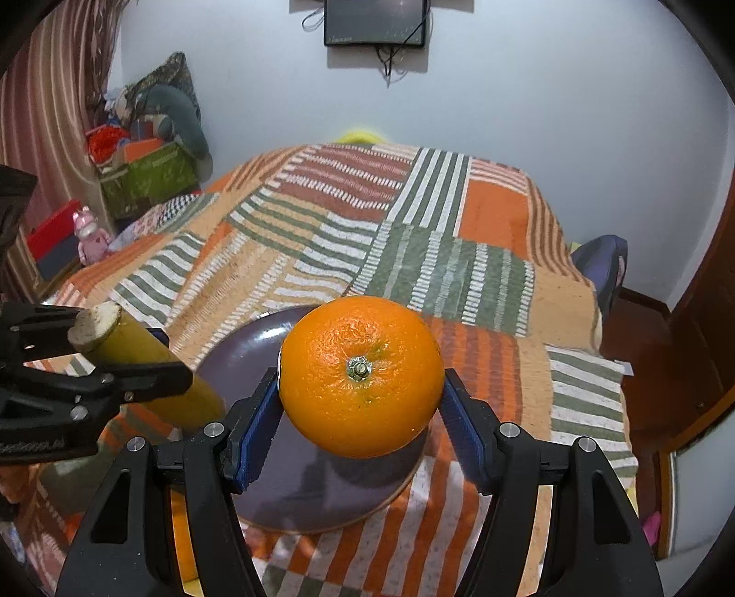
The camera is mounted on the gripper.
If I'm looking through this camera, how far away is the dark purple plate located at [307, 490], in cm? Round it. 15
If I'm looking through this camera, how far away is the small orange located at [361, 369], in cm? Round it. 9
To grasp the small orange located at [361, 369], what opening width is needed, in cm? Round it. 6
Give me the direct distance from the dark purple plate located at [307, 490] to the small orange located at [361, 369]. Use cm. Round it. 12
